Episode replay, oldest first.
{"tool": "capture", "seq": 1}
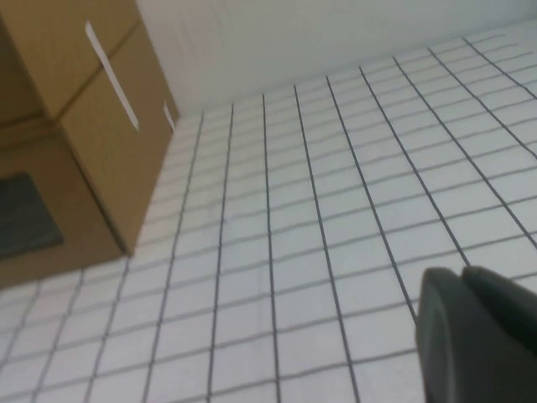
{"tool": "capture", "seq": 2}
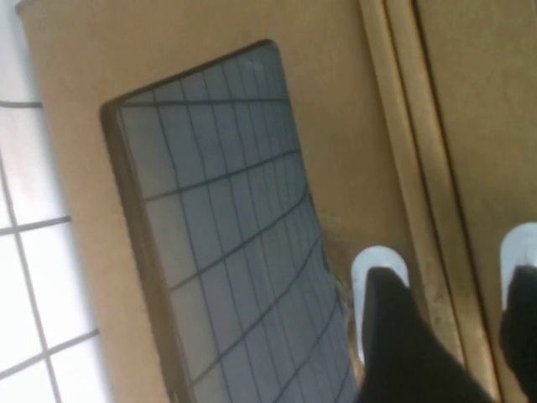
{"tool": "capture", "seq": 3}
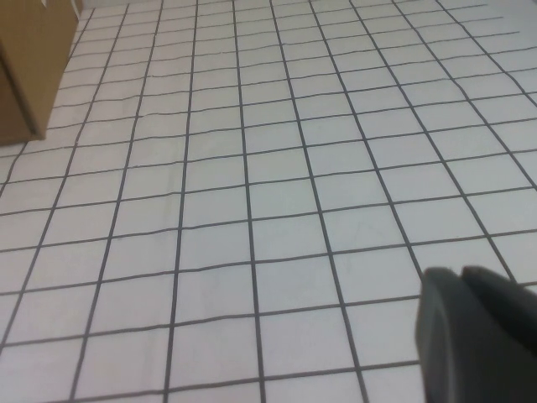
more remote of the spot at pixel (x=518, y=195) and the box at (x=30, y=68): box at (x=30, y=68)
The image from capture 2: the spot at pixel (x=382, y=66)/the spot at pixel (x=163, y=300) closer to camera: spot at pixel (x=382, y=66)
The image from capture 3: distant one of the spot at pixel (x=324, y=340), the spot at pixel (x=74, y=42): spot at pixel (x=74, y=42)
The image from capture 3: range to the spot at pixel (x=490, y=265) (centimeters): 29.2
